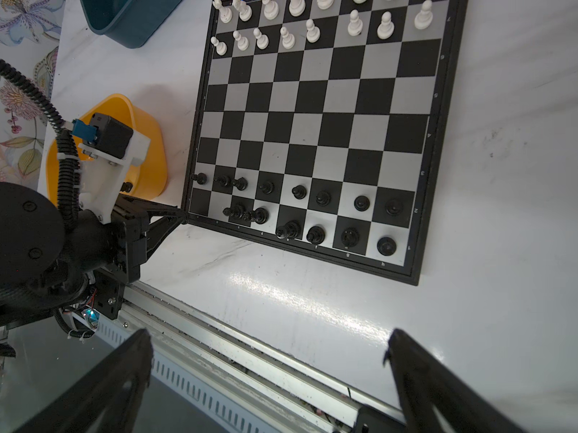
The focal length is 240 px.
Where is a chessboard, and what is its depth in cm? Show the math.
Location: (318, 130)
Opposite edges: (197, 100), (442, 142)
Size in pixels = √((442 - 197)² + (142 - 100)²) = 249 px
Physical size ≈ 31.5 cm
Depth = focal length × physical size / size in pixels = 240 × 31.5 / 249 = 30.4 cm
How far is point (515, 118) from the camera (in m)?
0.23
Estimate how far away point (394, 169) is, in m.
0.25
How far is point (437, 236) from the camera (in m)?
0.25
